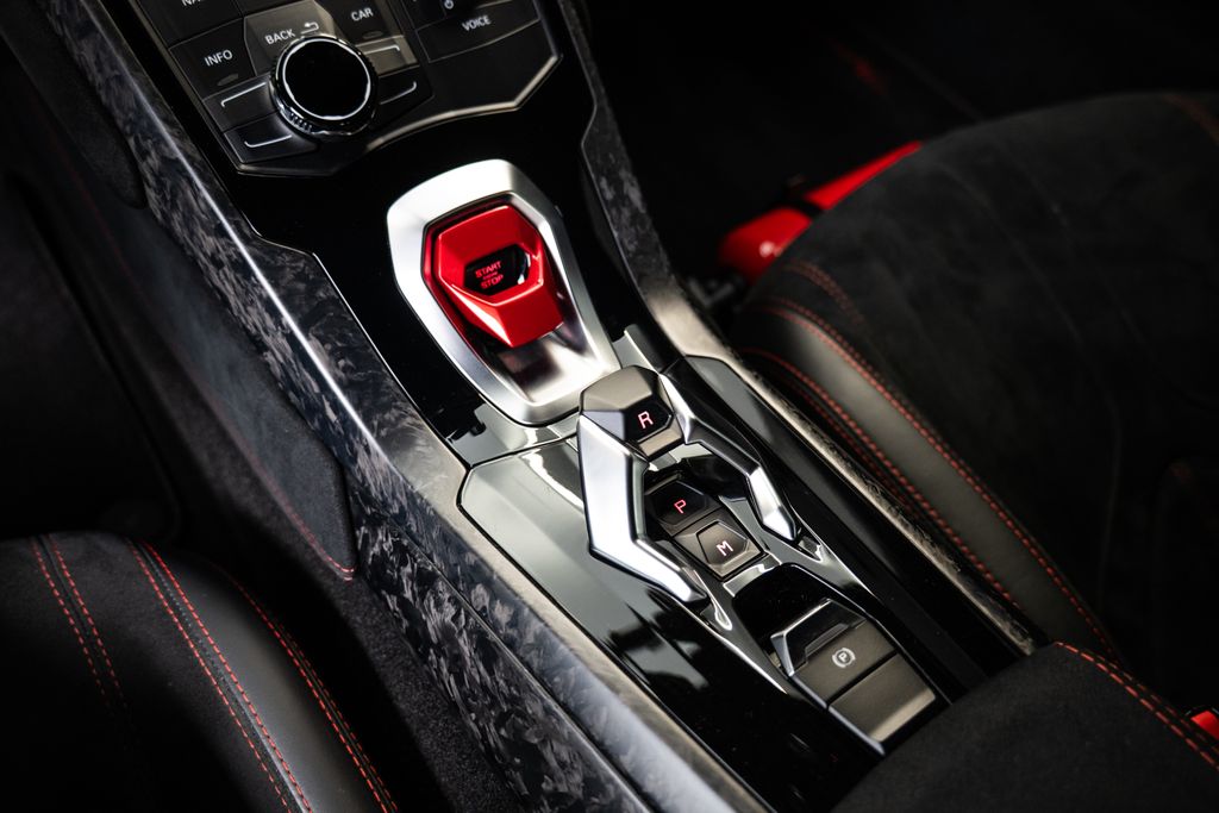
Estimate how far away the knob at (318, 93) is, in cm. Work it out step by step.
Endpoints: (271, 85), (378, 85)
True span ≈ 4.7 cm
Span in the image = 378 - 271 = 107 px
Focal length ≈ 950 px
Distance from the camera = focal length × true span / span in the image = 950 × 4.7 / 107 = 41.7 cm
